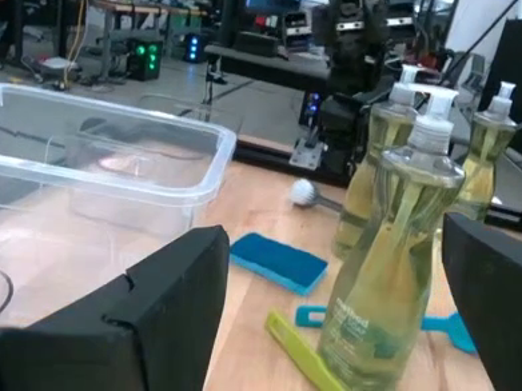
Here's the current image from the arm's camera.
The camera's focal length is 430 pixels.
Q1. Give me the side offset to the bottle at <382, 290>, measured from the fingertips. Answer in centimeters. Spell it out.
A1. Six centimetres to the right.

Q2. How far must the jaws travel forward to reach the level of the bottle at <382, 290>? Answer in centimeters. Spell it out.
A2. Seventeen centimetres.

Q3. wrist cam: the bottle at <382, 290> above or below the jaws' center line, how far
Answer in centimeters. Spell it out.
A3. Fifteen centimetres down.

